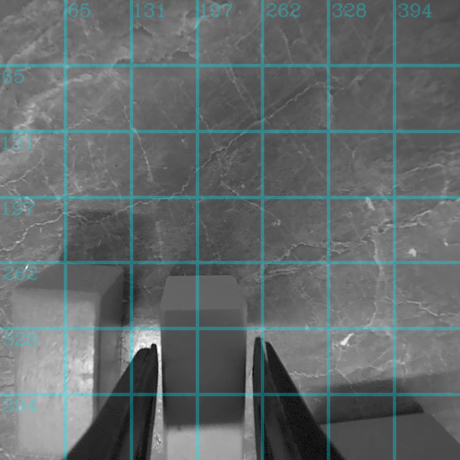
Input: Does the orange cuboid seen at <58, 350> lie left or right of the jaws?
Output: Left.
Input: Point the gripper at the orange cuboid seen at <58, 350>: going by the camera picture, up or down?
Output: Up.
